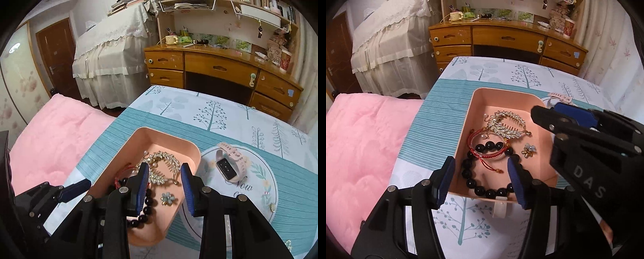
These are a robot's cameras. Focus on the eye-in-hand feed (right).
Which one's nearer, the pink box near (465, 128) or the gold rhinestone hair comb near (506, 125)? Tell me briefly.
Going with the pink box.
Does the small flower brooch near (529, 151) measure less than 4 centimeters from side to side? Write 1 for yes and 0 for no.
1
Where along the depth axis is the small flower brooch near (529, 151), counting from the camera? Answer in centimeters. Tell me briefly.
18.0 centimeters.
